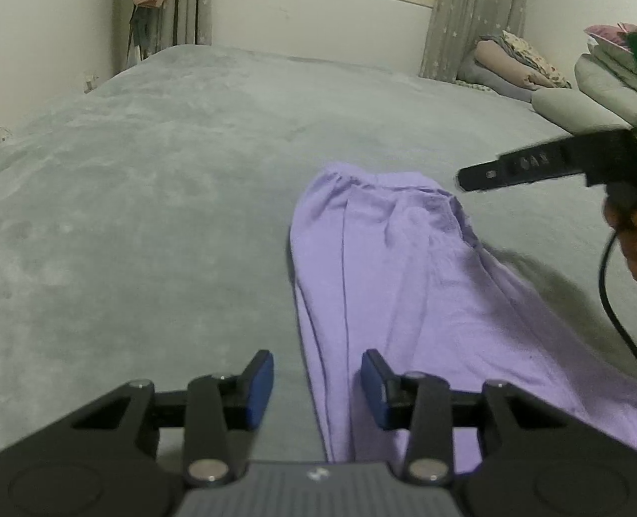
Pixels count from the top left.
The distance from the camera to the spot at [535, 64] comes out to 166.9 centimetres.
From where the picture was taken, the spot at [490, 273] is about 23.8 centimetres away.
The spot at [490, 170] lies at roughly 23.1 centimetres from the camera.
